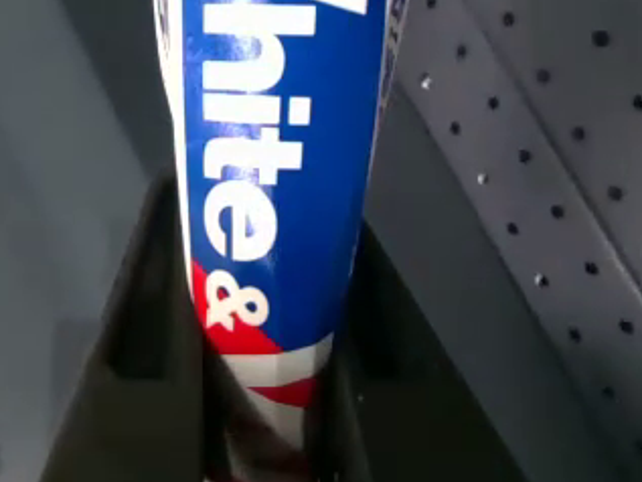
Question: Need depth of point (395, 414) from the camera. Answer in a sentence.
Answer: The camera is separated from point (395, 414) by 7.8 cm.

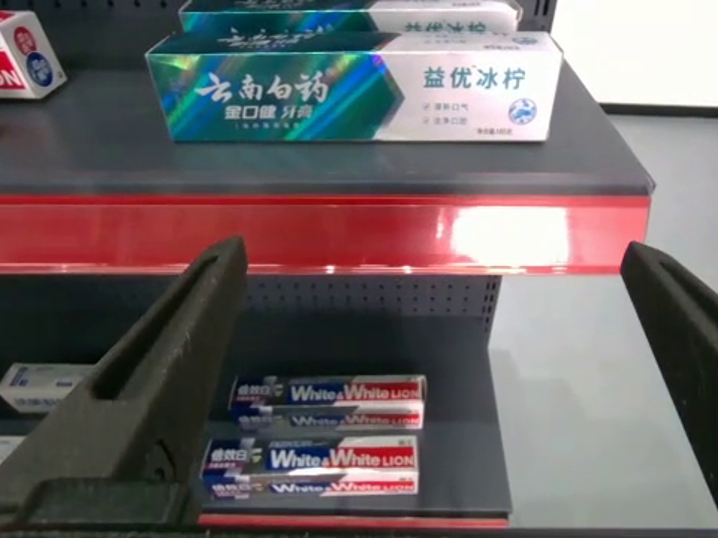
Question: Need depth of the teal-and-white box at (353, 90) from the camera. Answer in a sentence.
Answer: The camera is separated from the teal-and-white box at (353, 90) by 26.2 cm.

